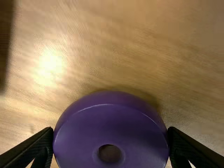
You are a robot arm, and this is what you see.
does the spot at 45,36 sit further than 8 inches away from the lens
no
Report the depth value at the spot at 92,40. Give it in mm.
89 millimetres
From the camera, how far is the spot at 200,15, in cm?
8.1 centimetres
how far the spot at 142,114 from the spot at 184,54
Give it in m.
0.049 metres
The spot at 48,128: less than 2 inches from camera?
no
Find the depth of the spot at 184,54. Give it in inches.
3.5 inches
